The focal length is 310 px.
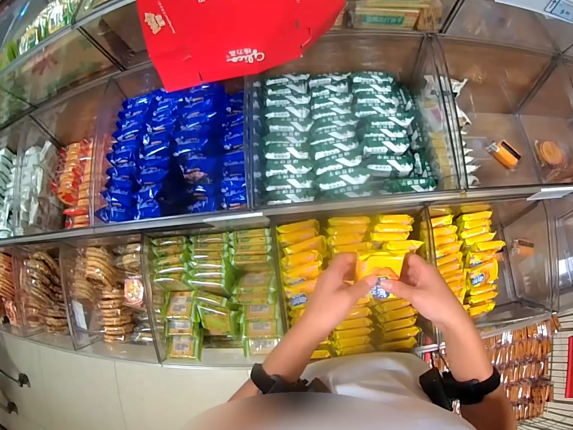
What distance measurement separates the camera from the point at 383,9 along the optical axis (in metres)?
0.394

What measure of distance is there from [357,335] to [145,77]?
2.235ft

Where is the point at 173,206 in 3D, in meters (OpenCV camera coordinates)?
(-0.192, -0.014, 0.506)

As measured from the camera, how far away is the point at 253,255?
2.029 ft

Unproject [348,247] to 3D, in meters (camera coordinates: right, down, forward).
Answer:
(0.113, 0.060, 0.570)

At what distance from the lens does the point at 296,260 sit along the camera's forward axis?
0.583 m

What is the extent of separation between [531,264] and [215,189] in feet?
2.715

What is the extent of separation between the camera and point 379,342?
1.820 ft

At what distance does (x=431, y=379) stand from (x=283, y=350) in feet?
0.673

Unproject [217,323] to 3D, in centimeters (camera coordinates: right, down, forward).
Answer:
(-15.3, 22.4, 62.6)

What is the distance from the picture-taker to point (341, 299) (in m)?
0.354

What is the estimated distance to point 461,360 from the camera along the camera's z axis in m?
0.310

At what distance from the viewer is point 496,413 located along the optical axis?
263 mm

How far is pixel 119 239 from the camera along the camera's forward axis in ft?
2.286

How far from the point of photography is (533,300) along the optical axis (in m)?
0.624

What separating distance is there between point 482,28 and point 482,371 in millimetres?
751

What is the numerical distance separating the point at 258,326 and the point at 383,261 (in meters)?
0.339

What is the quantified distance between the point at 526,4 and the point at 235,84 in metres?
0.522
